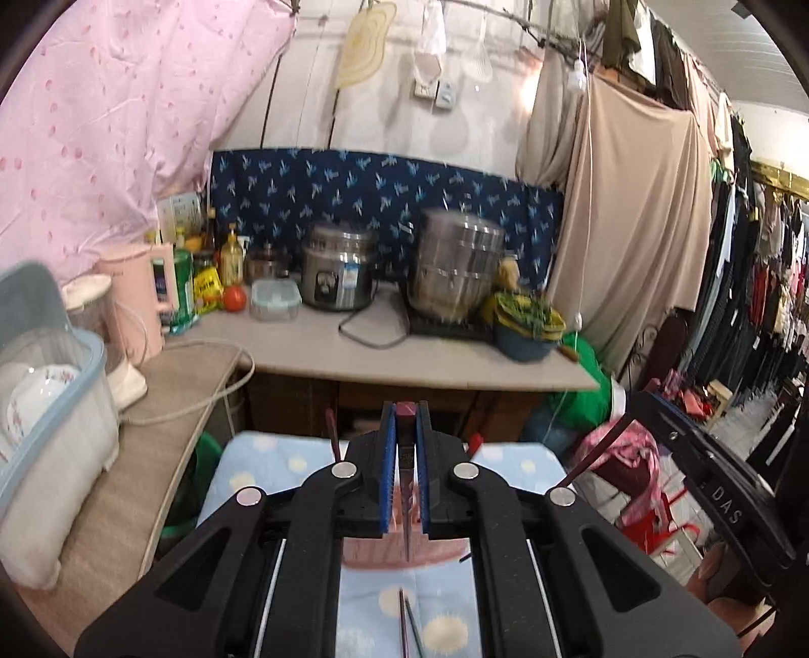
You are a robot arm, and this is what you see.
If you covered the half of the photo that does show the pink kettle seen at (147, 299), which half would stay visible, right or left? Right.
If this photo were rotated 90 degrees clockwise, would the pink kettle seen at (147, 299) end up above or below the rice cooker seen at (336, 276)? Above.
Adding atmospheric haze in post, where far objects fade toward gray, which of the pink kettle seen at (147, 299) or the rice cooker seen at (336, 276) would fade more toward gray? The rice cooker.
